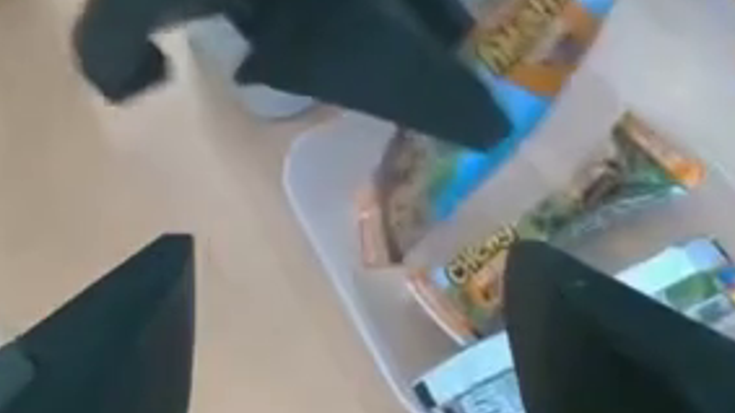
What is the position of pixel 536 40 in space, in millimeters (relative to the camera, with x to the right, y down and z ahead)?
(47, -47, 241)

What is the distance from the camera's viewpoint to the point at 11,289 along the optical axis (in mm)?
421

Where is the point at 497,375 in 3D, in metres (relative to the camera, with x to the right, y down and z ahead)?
(0.048, 0.064, 0.337)

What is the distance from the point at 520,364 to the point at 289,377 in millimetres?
281

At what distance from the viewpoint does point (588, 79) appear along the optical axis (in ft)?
1.456

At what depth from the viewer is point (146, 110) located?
0.478 m

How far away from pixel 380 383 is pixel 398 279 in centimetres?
4.9

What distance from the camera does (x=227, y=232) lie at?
1.386 feet

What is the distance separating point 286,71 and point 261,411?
179 millimetres

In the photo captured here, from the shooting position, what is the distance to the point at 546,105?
0.818ft

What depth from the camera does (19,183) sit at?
1.512ft

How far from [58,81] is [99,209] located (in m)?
0.110

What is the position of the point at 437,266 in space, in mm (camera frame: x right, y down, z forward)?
(30, 26, 391)

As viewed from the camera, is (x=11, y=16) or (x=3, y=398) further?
(x=11, y=16)

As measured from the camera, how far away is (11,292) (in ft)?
1.379

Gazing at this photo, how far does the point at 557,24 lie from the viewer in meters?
0.240

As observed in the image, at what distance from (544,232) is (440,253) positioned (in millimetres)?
52

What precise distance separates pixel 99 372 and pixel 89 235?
384mm

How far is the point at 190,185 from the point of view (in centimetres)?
44.2
